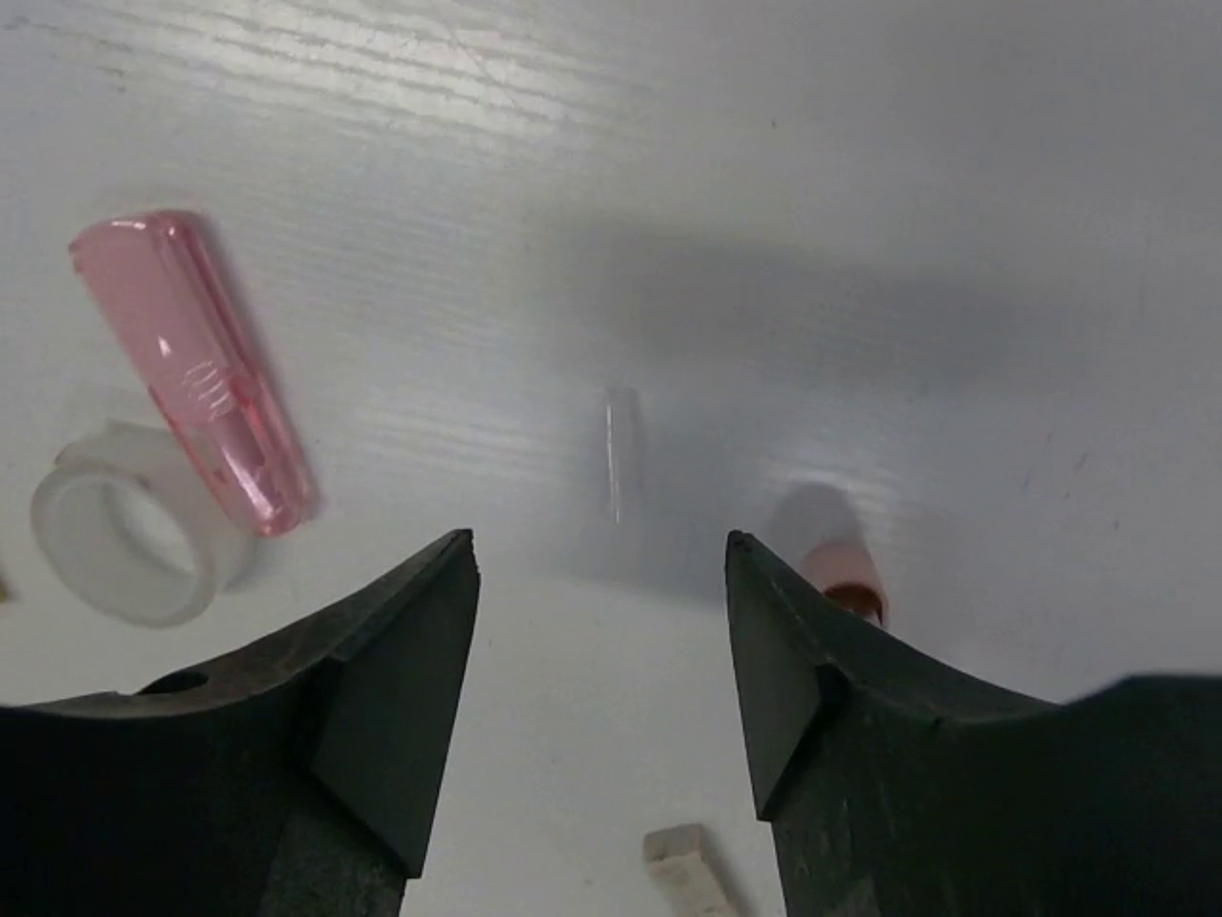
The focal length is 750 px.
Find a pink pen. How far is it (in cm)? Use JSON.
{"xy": [146, 268], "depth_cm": 16.6}
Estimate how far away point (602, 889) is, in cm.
27.1
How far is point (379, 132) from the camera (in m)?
0.161
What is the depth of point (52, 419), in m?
0.198
